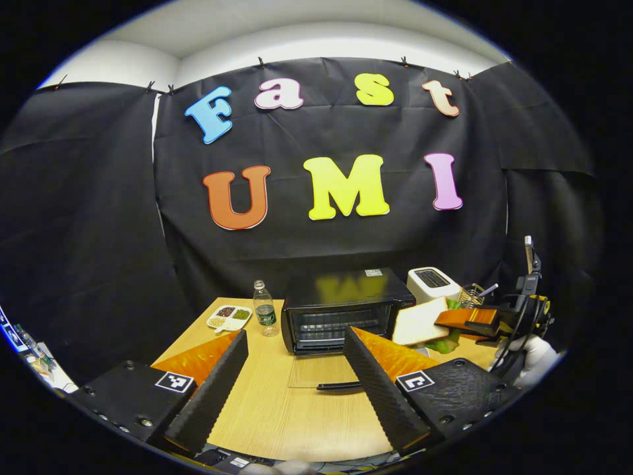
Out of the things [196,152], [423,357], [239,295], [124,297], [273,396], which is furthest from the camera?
[239,295]

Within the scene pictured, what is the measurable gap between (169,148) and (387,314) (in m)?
1.214

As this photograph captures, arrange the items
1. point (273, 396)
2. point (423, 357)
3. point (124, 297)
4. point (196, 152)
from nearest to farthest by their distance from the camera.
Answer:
point (423, 357)
point (273, 396)
point (124, 297)
point (196, 152)

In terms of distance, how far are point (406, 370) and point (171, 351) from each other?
743mm

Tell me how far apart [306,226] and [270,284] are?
1.153ft

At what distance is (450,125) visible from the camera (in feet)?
2.363

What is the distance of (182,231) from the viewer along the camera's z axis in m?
0.876

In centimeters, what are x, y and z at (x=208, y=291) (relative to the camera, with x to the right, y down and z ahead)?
(-56.7, 32.4, 97.6)

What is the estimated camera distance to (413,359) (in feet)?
0.291

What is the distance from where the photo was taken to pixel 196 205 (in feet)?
2.844

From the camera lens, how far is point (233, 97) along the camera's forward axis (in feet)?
2.479

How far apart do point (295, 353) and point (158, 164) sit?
1.107 m

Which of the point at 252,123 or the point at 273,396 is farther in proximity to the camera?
the point at 252,123

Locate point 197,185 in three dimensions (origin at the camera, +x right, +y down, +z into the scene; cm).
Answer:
(-55.5, -28.3, 85.1)

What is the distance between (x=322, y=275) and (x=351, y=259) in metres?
0.274

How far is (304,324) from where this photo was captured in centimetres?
61.6

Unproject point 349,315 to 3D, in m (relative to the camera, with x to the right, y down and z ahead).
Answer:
(0.114, 0.289, 0.642)

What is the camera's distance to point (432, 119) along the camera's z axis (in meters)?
0.733

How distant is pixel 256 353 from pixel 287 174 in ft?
2.584

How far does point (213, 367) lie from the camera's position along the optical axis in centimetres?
7.9

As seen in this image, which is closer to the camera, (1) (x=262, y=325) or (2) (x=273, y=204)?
(1) (x=262, y=325)

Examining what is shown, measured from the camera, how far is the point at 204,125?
780 millimetres

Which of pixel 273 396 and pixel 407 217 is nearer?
pixel 273 396
